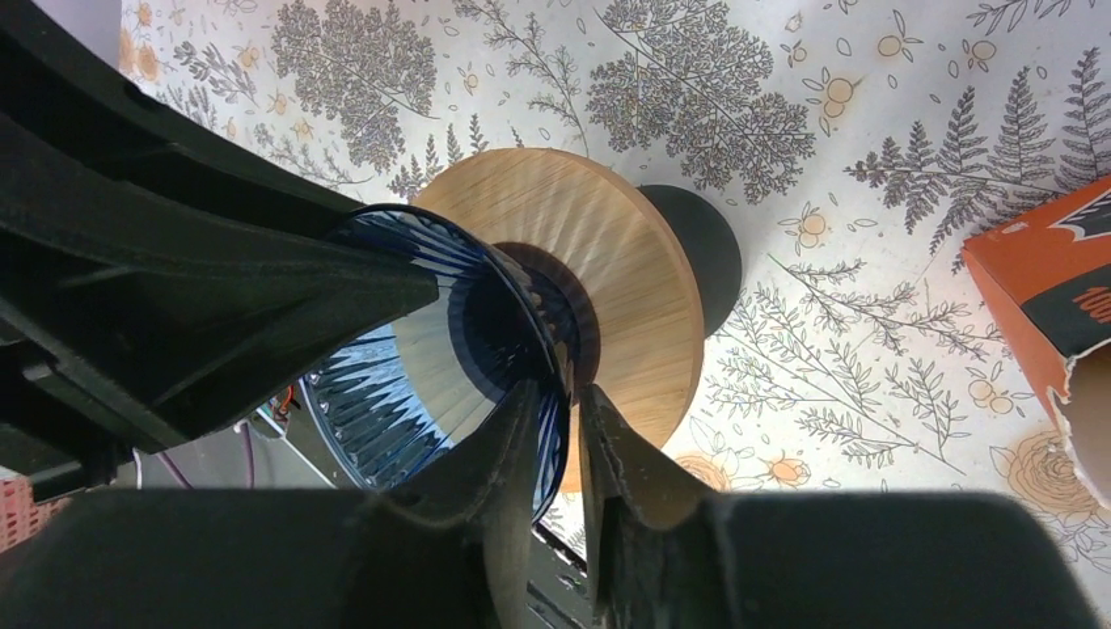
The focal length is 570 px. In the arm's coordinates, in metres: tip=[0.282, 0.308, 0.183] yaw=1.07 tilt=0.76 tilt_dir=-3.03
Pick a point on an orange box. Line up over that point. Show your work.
Orange box: at (1039, 261)
Where the gripper would land: (608, 354)
Offset right in the image ≈ 0.117 m
Offset up in the image ≈ 0.026 m
Image right, in the arm's axes = (cos(yaw), sin(yaw)) = (cos(1.07), sin(1.07)) = (0.480, 0.877)
Image up, in the arm's axes = (-sin(yaw), cos(yaw)) = (-0.877, 0.480)
Move = offset right · image right + offset up · image up = 0.117 · (0.480, 0.877) + 0.026 · (-0.877, 0.480) = (0.033, 0.115) m
Target = tip + move = (0.282, 0.308) + (0.033, 0.115) = (0.315, 0.423) m
Length of the move = √(0.033² + 0.115²) = 0.120 m
Lined up to begin with (within 0.02 m)? 0.120 ≥ 0.02, so no
